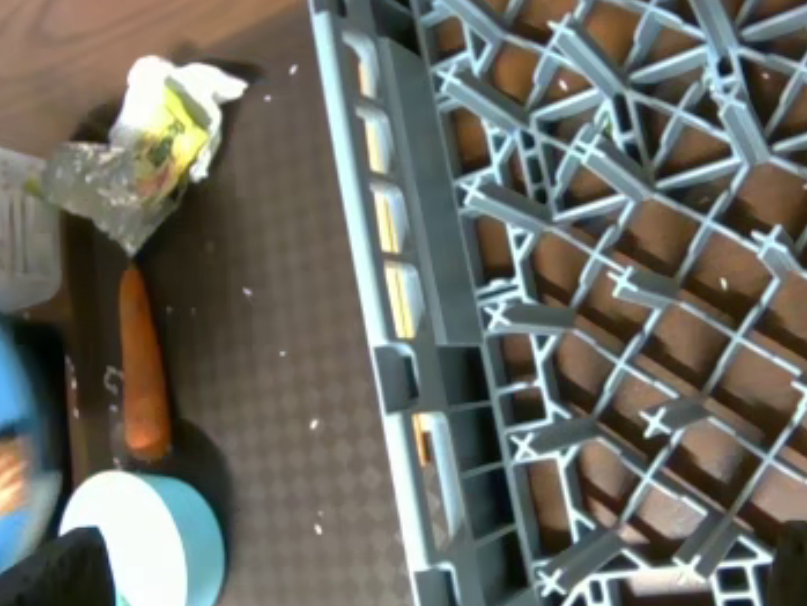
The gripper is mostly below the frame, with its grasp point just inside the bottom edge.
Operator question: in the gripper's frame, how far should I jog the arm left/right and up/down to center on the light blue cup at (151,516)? left by 19.7cm and down by 25.2cm
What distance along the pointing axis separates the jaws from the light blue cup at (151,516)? 31.5cm
